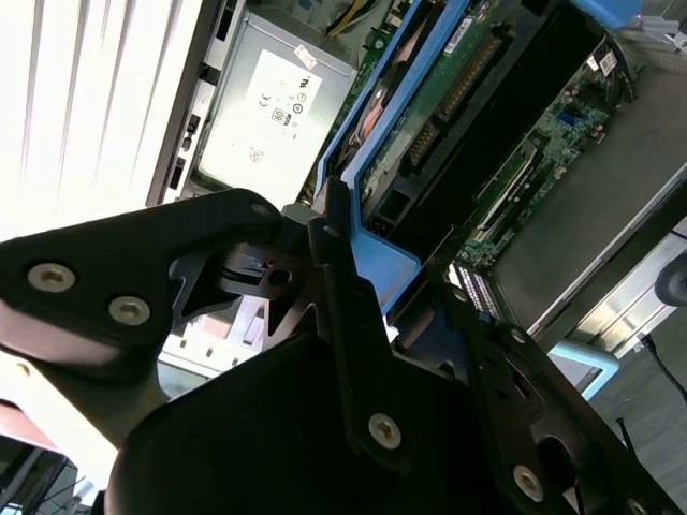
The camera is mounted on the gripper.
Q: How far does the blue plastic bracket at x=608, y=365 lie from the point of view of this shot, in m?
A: 0.573
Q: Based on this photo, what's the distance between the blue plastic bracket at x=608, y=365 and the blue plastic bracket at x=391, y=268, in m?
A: 0.581
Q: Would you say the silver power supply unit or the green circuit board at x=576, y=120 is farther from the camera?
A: green circuit board
